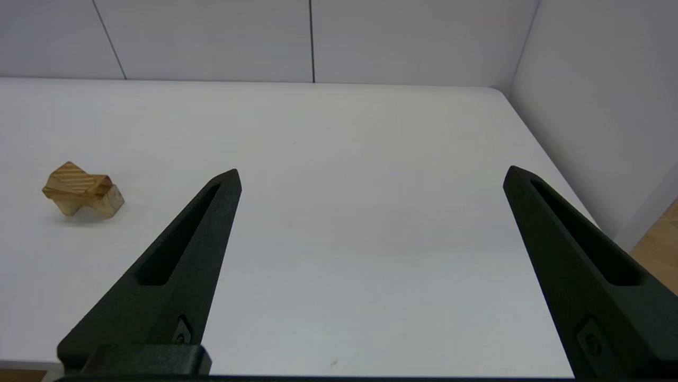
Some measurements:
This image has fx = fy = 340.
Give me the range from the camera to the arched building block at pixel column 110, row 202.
roughly 401 millimetres

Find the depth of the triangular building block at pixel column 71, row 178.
roughly 392 millimetres

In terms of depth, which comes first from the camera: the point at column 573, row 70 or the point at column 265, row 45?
the point at column 573, row 70

